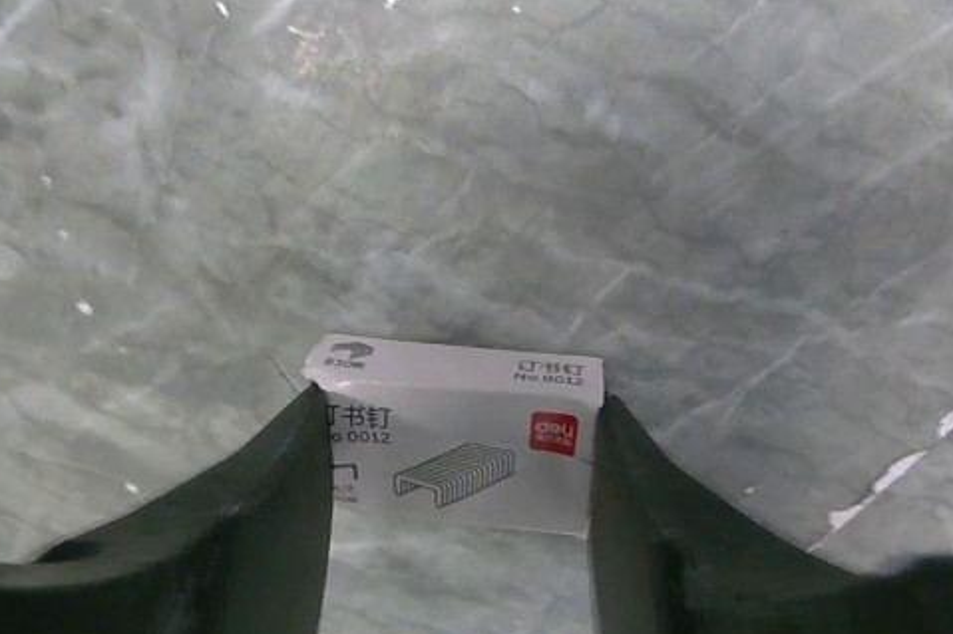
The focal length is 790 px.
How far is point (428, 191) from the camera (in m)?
0.14
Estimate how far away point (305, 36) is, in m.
0.13
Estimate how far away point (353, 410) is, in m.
0.13
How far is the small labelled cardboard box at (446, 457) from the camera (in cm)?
15.1
